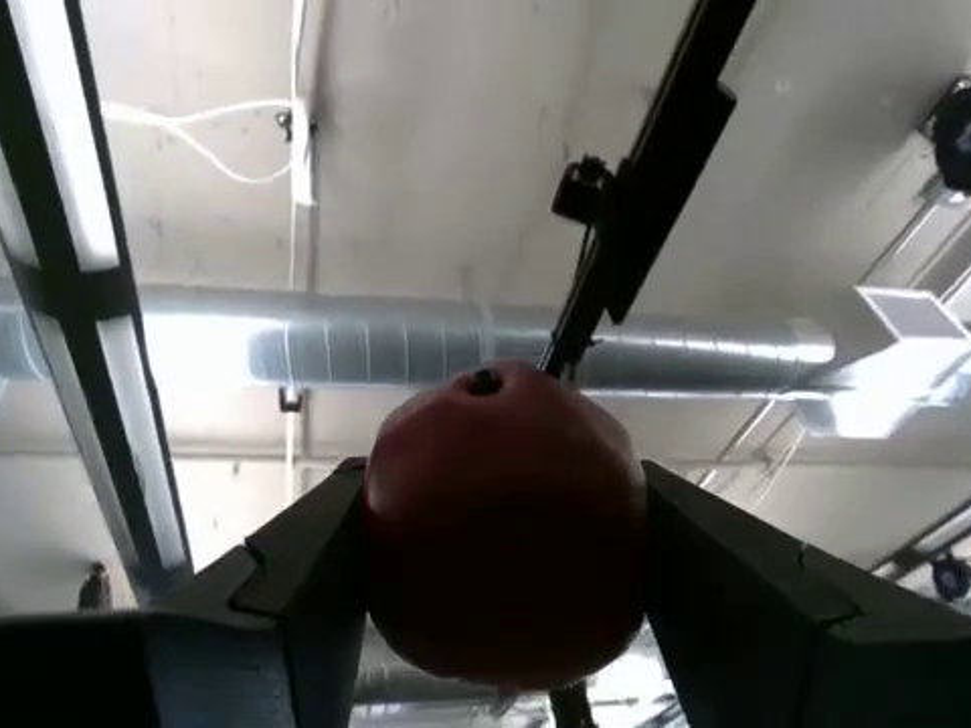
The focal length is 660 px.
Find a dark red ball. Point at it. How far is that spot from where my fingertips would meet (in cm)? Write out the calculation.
Where the fingertips would meet: pixel (501, 485), depth ≈ 11.0 cm
Dark red ball: pixel (504, 488), depth ≈ 8.2 cm
Ahead = object depth − fingertip depth = 8.2 − 11.0 = -2.8 cm
Right of the fingertips ≈ -0.2 cm
Down from the fingertips ≈ -0.4 cm
Distance = √(ahead² + right² + down²) = √((-2.8)² + (-0.2)² + (-0.4)²) = 2.8 cm
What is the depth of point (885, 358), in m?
2.288
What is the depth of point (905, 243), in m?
2.289
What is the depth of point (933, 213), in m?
2.209
